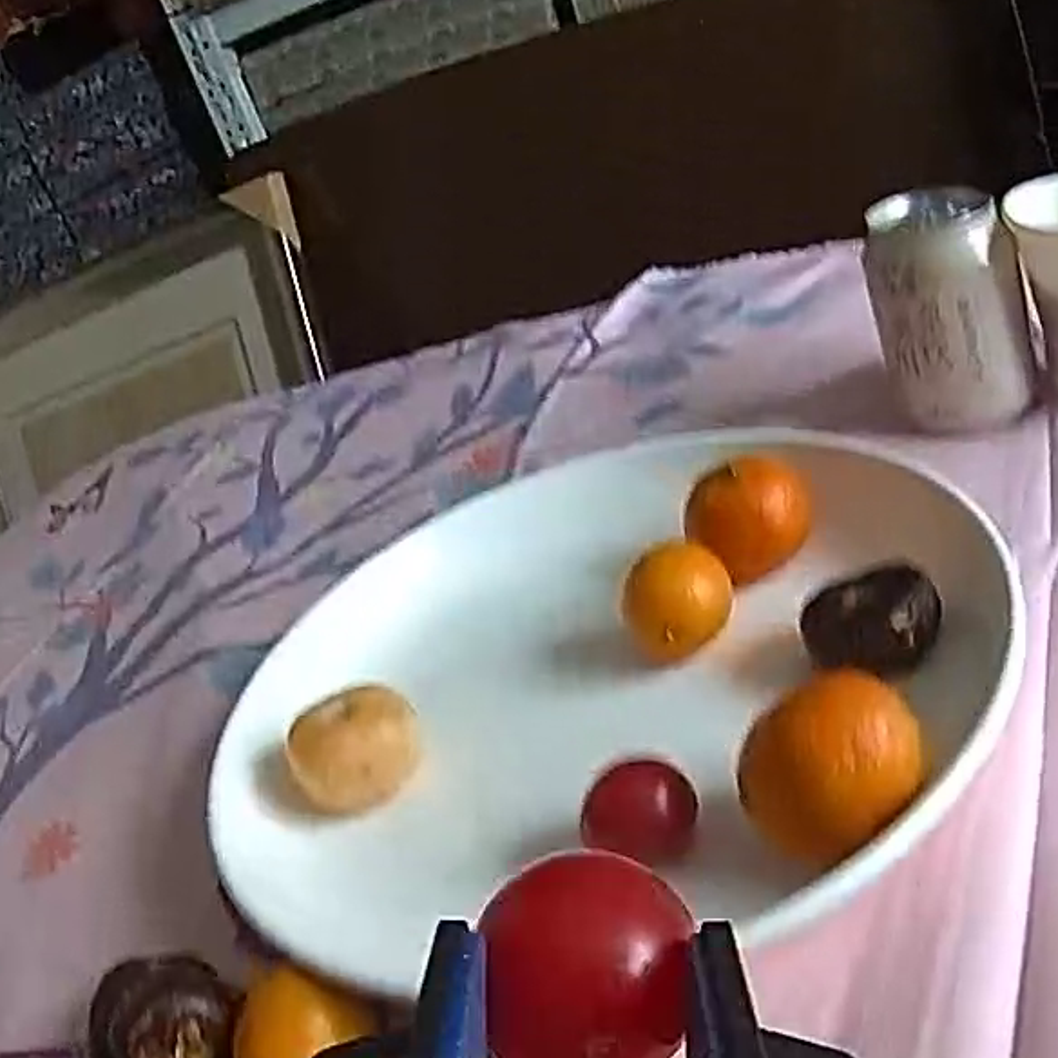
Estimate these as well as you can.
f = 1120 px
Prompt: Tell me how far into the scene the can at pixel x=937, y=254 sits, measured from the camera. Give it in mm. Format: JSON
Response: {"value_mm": 393}

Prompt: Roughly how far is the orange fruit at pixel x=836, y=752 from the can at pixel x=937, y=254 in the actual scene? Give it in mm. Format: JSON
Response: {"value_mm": 240}

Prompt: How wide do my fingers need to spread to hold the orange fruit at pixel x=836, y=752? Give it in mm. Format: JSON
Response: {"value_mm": 47}

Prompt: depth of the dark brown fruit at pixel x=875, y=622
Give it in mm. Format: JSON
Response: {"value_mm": 313}

